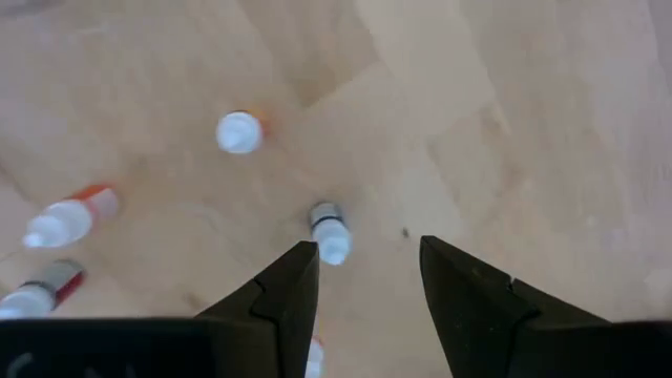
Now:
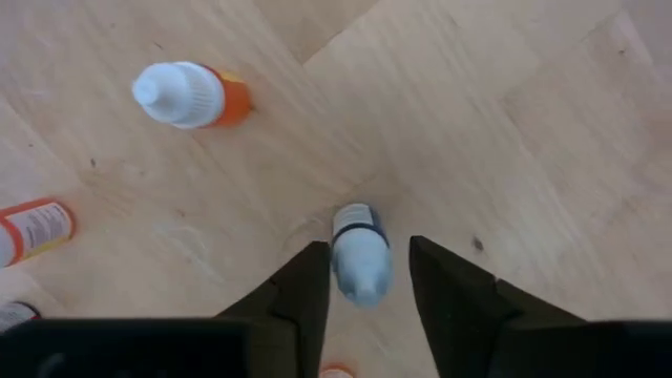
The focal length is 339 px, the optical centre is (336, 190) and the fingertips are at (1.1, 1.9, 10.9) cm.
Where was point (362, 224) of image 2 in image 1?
[332, 216]
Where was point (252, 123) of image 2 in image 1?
[267, 144]
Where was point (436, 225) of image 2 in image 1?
[380, 219]
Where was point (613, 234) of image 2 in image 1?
[486, 229]
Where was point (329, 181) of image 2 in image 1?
[312, 186]
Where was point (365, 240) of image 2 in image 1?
[334, 227]
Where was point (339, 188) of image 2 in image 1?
[318, 190]
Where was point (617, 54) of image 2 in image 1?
[494, 126]
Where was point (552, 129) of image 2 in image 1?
[455, 165]
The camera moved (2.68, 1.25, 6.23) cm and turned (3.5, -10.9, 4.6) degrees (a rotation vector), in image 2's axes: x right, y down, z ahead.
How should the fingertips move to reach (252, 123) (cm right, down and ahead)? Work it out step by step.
Match in image 1: (267, 144)
Lens distortion: small
With the camera's turn undone = (267, 144) rotated by (-3.5, 10.9, -4.6) degrees = (330, 169)
Shift in x = 330 - 252 = 78 px
Pixels from centre = 330 - 336 = -6 px
Depth = (focal length × move right - pixels from centre × move ahead) / shift = (339 × 2.68 - (-6) × 6.23) / 78 = (908.52 - (-37.38)) / 78 = 945.9 / 78 = 12.1 cm
Right of the camera = (x - centre x) × depth / focal length = (252 - 336) × 12.1 / 339 = -3.0 cm
Down from the camera = (y - centre y) × depth / focal length = (123 - 190) × 12.1 / 339 = -2.4 cm
Offset = (right, down, depth) - fingertips = (-3.0, -2.4, 12.1) - (1.1, 1.9, 10.9) = (-4.1, -4.3, 1.2) cm
Would closing now pinch that exact spot? no
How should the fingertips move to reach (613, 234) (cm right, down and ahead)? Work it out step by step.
Match in image 1: (486, 229)
Lens distortion: small, but there's too little parallax to triangulate reliably
Estimated depth ≈ 13.5 cm
Right of the camera ≈ 11.2 cm
Down from the camera ≈ 1.8 cm
Offset = (right, down, depth) - fingertips = (11.2, 1.8, 13.5) - (1.1, 1.9, 10.9) = (10.1, -0.1, 2.6) cm
Would closing now pinch that exact spot? no
